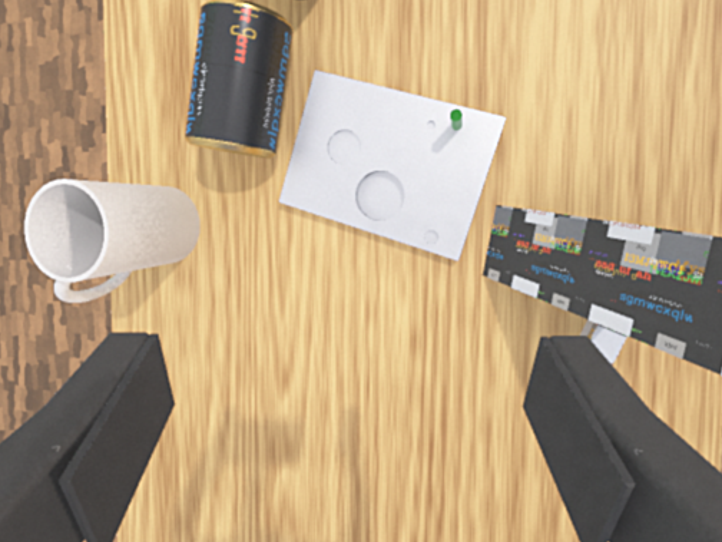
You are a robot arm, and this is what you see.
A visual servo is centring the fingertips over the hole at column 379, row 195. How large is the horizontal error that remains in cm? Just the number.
6.4

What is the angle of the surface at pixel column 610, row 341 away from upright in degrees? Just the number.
90

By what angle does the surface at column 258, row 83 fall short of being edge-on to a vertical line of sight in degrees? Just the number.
38

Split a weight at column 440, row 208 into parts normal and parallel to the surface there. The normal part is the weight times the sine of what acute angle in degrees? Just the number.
90

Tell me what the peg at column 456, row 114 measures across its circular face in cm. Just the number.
0.9

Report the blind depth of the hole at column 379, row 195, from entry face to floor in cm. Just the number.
1.0

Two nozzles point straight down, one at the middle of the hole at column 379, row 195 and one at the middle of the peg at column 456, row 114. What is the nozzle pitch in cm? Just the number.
8.3

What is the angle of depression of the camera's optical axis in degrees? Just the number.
74

